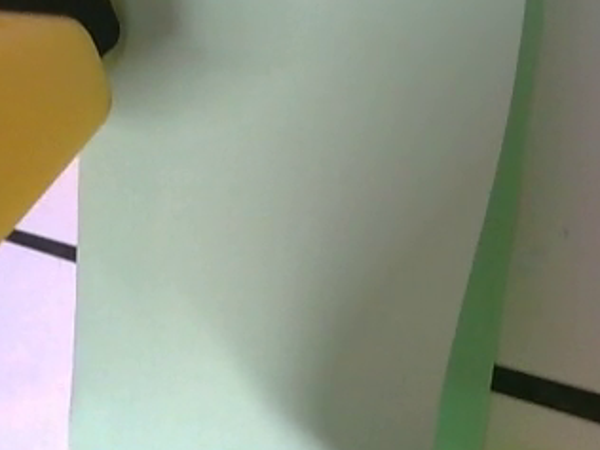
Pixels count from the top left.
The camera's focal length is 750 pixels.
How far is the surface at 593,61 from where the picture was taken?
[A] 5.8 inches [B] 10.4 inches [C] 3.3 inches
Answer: [C] 3.3 inches
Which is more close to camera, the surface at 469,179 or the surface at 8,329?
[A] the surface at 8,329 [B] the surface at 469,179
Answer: [B] the surface at 469,179
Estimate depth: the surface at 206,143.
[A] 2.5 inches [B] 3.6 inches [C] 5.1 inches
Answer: [C] 5.1 inches
